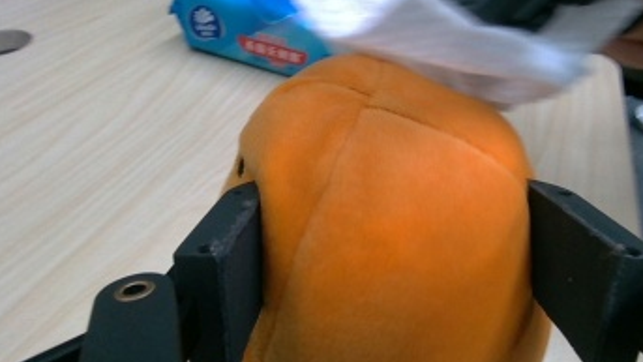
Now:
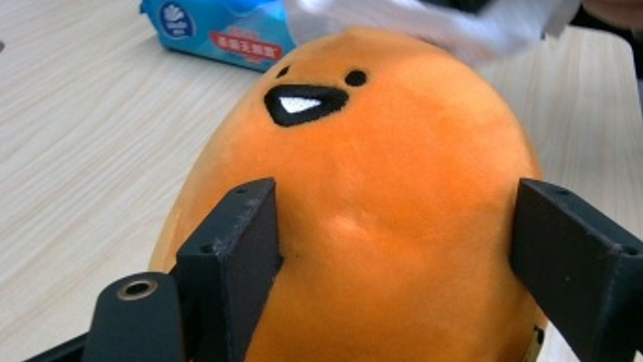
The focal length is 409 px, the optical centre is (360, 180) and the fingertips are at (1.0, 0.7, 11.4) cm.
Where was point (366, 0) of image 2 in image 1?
[412, 24]
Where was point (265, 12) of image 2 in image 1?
[294, 21]
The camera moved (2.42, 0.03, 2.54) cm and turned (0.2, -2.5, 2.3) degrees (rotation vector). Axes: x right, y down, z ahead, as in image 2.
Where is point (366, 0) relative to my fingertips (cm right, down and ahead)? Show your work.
In image 1: (412, 24)
Lens distortion: small
Corrected for the turn = (412, 24) rotated by (-0.2, 2.5, -2.3) degrees = (424, 22)
Shift in x = 424 - 366 = 58 px
Pixels from centre = 424 - 360 = 64 px
Depth = (focal length * move right - pixels from centre * move ahead) / shift = (409 * 2.42 - 64 * 2.54) / 58 = (989.78 - 162.56) / 58 = 827.22 / 58 = 14.3 cm
Right of the camera = (x - centre x) * depth / focal length = (366 - 360) * 14.3 / 409 = 0.2 cm
Down from the camera = (y - centre y) * depth / focal length = (0 - 180) * 14.3 / 409 = -6.3 cm
From the fingertips = (right, down, depth) - fingertips = (0.2, -6.3, 14.3) - (1.0, 0.7, 11.4) = (-0.8, -7.0, 2.9) cm
Between the fingers? no
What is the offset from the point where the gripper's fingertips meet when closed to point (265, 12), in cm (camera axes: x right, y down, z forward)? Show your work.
In image 1: (294, 21)
Lens distortion: small
Corrected for the turn = (294, 21) rotated by (-0.2, 2.5, -2.3) degrees = (306, 26)
Shift in x = 306 - 265 = 41 px
Pixels from centre = 306 - 360 = -54 px
Depth = (focal length * move right - pixels from centre * move ahead) / shift = (409 * 2.42 - (-54) * 2.54) / 41 = (989.78 - (-137.16)) / 41 = 1126.94 / 41 = 27.5 cm
Right of the camera = (x - centre x) * depth / focal length = (265 - 360) * 27.5 / 409 = -6.4 cm
Down from the camera = (y - centre y) * depth / focal length = (12 - 180) * 27.5 / 409 = -11.3 cm
From the fingertips = (right, down, depth) - fingertips = (-6.4, -11.3, 27.5) - (1.0, 0.7, 11.4) = (-7.4, -12.0, 16.1) cm
Between the fingers? no
